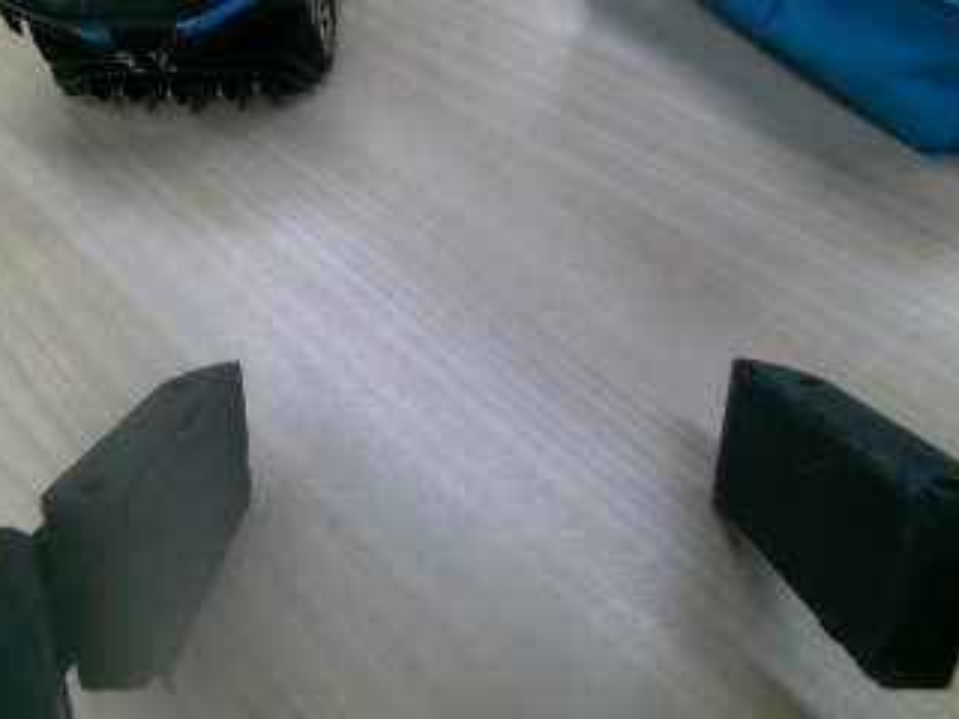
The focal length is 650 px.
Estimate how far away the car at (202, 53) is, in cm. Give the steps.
Actual span ≈ 6.2 cm
Opposite edges: (43, 53), (334, 53)
Span in the image = 334 − 43 = 291 px
Depth = focal length × actual span / span in the image = 650 × 6.2 / 291 = 13.8 cm
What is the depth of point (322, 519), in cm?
10.3
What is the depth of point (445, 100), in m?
0.147
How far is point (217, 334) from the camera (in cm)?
12.0
